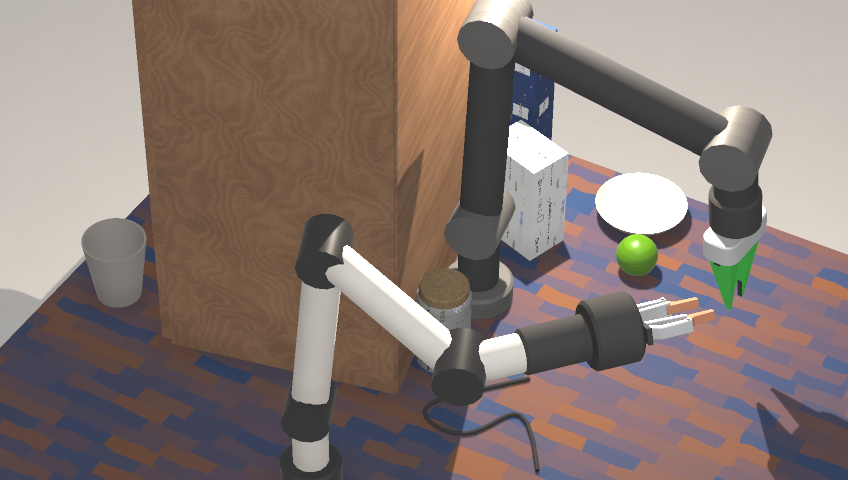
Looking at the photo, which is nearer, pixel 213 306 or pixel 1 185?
pixel 213 306

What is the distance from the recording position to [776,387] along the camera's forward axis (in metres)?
3.235

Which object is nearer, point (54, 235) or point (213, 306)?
point (213, 306)

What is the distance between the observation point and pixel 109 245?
3.345 m

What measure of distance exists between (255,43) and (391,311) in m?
0.364

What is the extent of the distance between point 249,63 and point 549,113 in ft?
2.057

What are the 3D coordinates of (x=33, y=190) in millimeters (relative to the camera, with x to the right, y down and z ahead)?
(-710, -90, 4527)

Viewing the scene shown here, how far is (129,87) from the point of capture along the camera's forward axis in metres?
4.747

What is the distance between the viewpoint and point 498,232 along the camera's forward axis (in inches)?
127.13

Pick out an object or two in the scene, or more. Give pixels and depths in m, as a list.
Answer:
- ball (637, 255): 3.349 m
- bowl (641, 203): 3.492 m

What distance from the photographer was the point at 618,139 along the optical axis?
182.81 inches

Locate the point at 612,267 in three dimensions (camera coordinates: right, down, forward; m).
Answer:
(0.257, 0.038, 3.401)

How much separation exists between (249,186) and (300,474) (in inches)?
14.20

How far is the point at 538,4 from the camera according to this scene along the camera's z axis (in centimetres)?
494.8

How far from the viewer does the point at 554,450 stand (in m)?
3.151

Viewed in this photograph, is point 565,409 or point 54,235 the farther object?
point 54,235

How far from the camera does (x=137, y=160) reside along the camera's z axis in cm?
459.0

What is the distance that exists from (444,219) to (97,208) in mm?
1357
